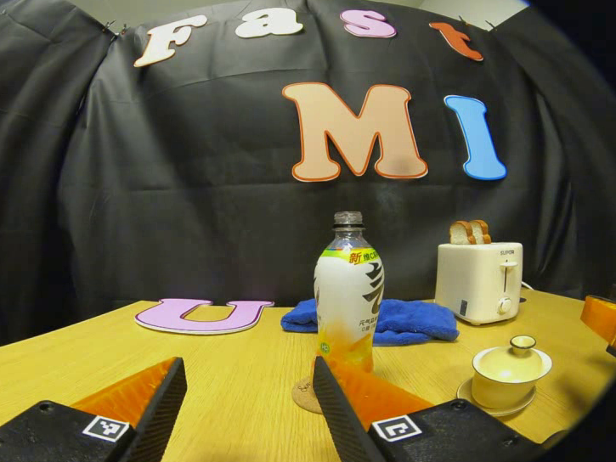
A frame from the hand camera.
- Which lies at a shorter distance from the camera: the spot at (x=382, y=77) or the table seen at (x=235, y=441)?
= table seen at (x=235, y=441)
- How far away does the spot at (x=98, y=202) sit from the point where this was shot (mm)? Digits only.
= 594
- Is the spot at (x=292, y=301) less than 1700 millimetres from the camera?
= Yes
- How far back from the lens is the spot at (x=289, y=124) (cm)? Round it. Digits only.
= 70
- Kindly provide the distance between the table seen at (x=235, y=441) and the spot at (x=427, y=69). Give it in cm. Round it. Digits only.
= 109
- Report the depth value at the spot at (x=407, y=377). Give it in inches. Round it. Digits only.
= 11
